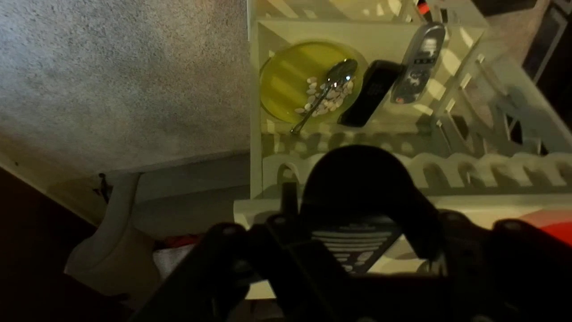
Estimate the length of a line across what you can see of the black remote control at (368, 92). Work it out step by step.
True span ≈ 14.8 cm
Edge pixels: (347, 125), (390, 61)
Span in the image = √((390 − 347)² + (125 − 61)²) = 77 px
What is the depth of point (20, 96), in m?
1.59
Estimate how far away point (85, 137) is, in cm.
184.7
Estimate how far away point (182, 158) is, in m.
2.04
